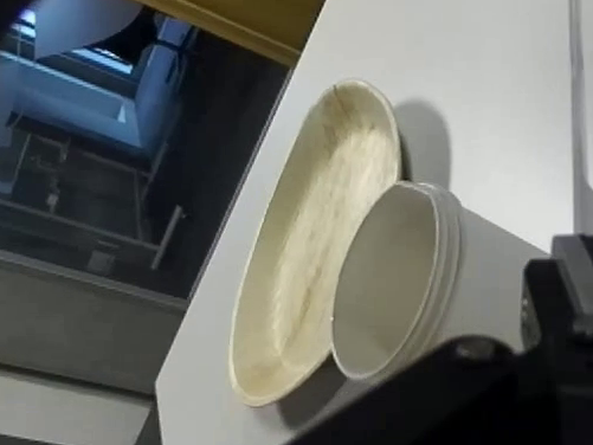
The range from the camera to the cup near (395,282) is 327 mm.
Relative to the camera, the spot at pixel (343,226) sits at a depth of 603 mm.
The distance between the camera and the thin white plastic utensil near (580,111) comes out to 366 mm.
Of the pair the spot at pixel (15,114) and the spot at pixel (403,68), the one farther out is the spot at pixel (15,114).
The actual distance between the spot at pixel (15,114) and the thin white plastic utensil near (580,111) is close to 4607 mm.
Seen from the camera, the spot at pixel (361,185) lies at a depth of 598 mm.
